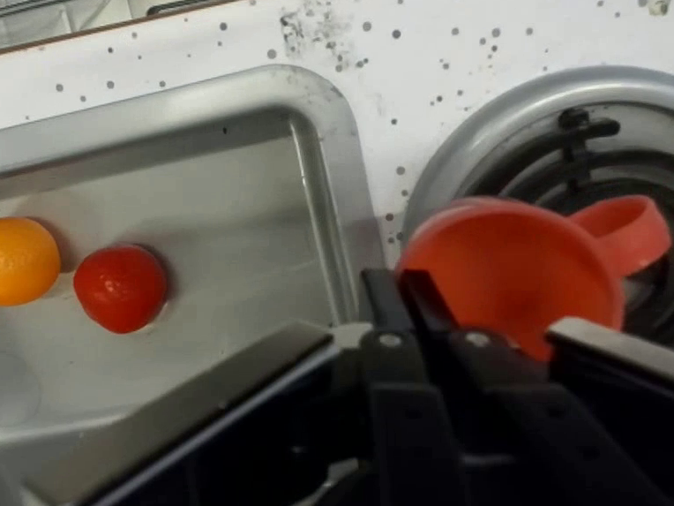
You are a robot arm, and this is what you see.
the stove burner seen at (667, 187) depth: 23.1 centimeters
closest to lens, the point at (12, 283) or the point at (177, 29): the point at (177, 29)
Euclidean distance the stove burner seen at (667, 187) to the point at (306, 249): 15.0 centimeters
